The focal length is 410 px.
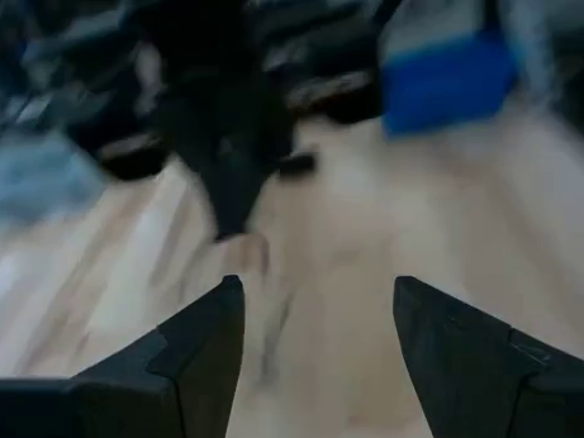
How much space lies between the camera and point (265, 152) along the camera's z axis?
0.233 metres

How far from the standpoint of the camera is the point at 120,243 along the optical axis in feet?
1.444

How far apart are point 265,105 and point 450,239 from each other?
190 millimetres

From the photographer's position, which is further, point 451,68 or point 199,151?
point 451,68

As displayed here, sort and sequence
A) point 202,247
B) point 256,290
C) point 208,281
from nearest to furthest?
point 256,290, point 208,281, point 202,247

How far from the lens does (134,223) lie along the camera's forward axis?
0.467 meters

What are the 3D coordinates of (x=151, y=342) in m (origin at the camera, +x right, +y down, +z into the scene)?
(-0.024, 0.021, 0.069)

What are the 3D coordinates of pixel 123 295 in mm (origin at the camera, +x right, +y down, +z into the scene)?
(-154, 70, 370)

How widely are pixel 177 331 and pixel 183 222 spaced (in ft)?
1.256

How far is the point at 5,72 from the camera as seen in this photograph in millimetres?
3638

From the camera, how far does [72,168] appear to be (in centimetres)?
50.0

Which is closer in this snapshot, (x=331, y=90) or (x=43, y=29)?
(x=331, y=90)

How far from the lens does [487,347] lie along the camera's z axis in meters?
0.068

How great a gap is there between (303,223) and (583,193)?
0.751ft

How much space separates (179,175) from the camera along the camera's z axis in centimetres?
53.5

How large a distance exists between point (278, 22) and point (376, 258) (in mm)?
666

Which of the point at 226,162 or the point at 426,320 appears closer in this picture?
the point at 426,320

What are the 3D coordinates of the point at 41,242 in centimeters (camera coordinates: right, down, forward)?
(-30.5, 2.8, 48.8)

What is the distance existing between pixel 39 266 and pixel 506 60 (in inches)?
21.50

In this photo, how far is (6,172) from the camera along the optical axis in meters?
0.593

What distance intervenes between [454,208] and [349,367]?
0.564 ft

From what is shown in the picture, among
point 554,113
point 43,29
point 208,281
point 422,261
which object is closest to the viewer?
point 422,261

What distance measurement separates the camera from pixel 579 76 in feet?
1.675
